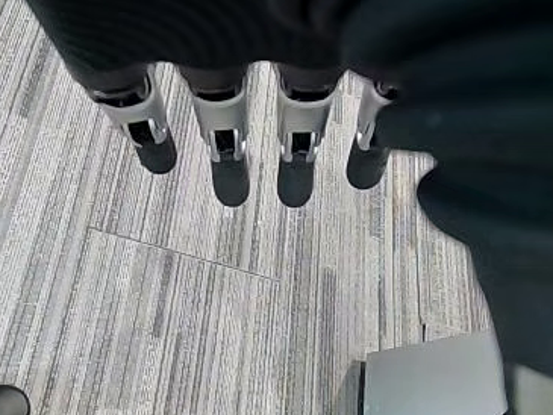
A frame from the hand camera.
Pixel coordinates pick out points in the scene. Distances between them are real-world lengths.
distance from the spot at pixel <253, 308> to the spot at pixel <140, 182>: 0.238 metres
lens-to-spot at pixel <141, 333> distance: 0.586 metres
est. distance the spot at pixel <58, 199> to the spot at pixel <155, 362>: 0.239 metres
